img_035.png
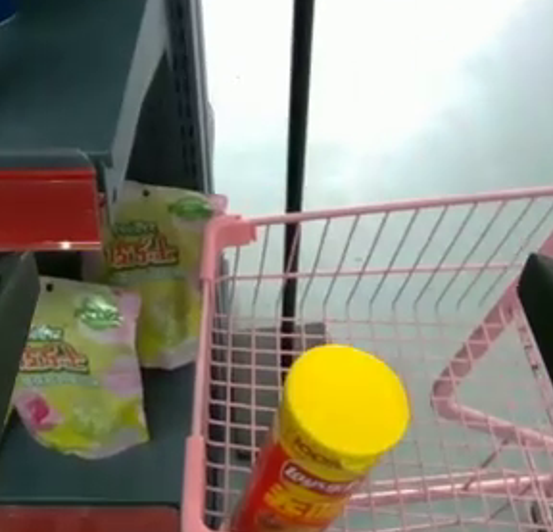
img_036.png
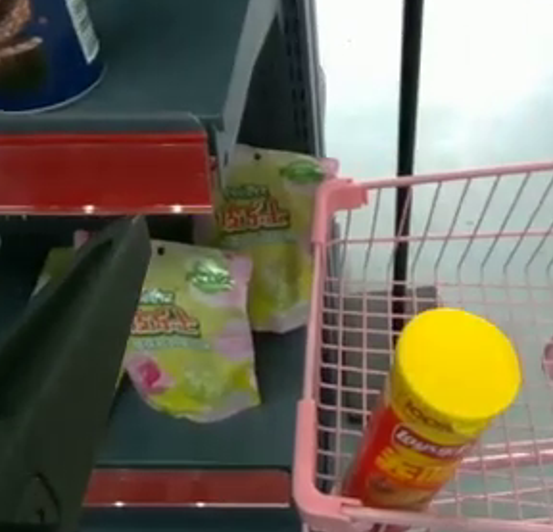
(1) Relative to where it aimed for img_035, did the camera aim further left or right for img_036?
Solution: left
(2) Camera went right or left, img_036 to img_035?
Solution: right
